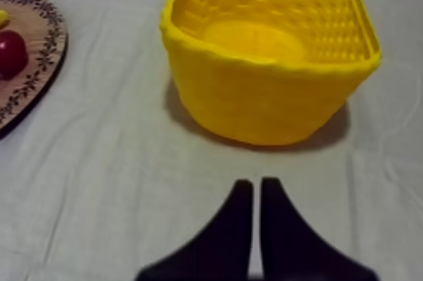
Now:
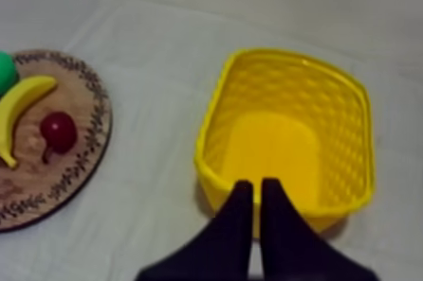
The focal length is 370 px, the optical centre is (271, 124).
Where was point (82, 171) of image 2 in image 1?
[31, 90]
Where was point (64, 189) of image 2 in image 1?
[9, 111]
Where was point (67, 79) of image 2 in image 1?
[20, 13]
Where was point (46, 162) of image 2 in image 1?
out of view
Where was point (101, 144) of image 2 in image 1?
[55, 62]
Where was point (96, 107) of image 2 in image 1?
[50, 31]
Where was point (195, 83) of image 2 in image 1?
[160, 4]
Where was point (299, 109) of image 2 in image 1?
[276, 15]
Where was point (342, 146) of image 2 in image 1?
[331, 39]
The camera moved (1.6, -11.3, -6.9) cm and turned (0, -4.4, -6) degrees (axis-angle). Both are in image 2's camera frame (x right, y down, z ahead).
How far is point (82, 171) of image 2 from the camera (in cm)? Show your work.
Same point in image 1: (31, 90)
Lens distortion: too large to triangulate
Depth by eye ≈ 39.4 cm
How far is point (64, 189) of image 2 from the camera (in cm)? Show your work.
Same point in image 1: (9, 111)
Lens distortion: too large to triangulate
Depth by eye ≈ 37.4 cm
